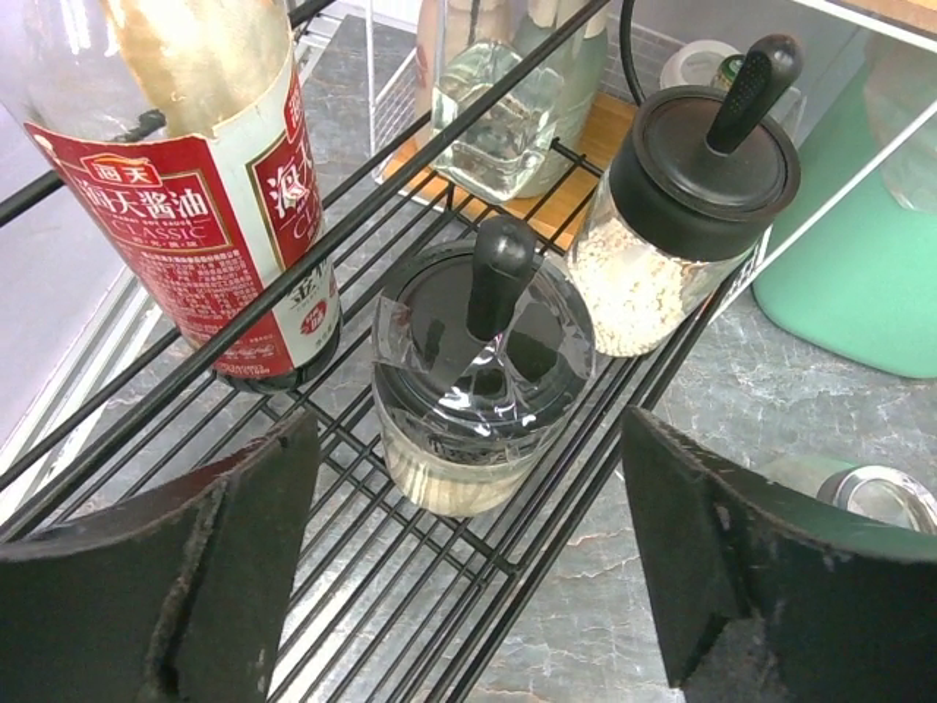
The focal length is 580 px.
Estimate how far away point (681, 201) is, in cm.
18.5
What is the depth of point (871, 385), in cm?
46.0
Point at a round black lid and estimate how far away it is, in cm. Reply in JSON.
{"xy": [704, 172], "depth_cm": 18.9}
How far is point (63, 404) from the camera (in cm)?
42.4
